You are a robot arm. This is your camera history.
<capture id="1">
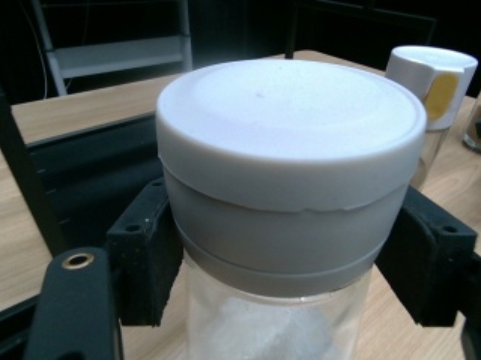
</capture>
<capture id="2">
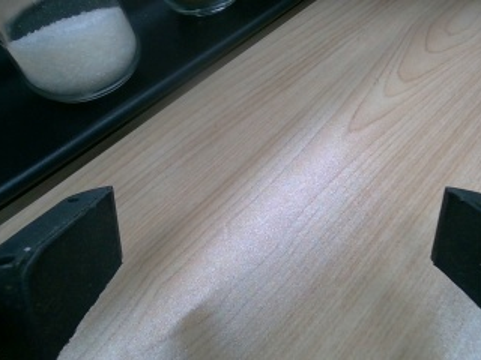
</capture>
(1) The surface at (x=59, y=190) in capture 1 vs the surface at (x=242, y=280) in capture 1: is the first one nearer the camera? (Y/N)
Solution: N
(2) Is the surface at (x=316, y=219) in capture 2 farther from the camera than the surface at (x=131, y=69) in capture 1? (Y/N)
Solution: N
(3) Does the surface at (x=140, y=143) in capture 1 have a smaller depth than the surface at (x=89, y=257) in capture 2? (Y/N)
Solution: N
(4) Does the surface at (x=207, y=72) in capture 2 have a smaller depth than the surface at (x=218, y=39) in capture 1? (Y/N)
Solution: Y
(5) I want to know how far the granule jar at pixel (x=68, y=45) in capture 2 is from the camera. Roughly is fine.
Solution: 152 millimetres
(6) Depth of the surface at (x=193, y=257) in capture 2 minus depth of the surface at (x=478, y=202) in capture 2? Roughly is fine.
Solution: 50 millimetres
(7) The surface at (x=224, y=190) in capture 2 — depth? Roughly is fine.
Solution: 142 millimetres
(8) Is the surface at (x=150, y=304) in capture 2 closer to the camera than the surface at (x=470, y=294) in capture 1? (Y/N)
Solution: N
